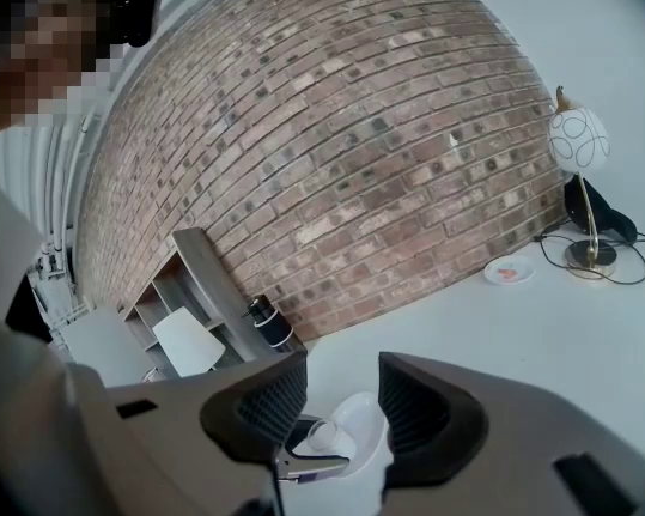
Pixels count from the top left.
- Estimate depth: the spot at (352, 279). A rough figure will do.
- Roughly 55 centimetres from the viewpoint.
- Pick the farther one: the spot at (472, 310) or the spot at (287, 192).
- The farther one is the spot at (287, 192).
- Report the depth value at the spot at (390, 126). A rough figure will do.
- It's about 41 centimetres away.
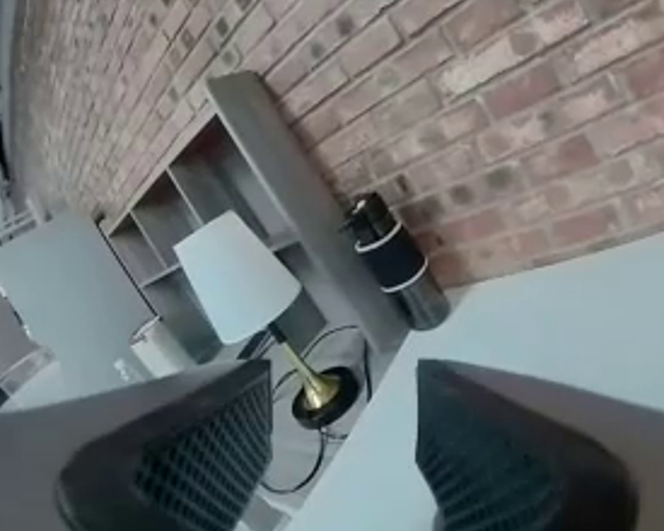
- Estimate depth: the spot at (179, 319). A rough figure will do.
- Roughly 130 centimetres from the viewpoint.
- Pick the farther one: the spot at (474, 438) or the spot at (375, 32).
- The farther one is the spot at (375, 32).
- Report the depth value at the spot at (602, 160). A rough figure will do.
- It's about 43 centimetres away.
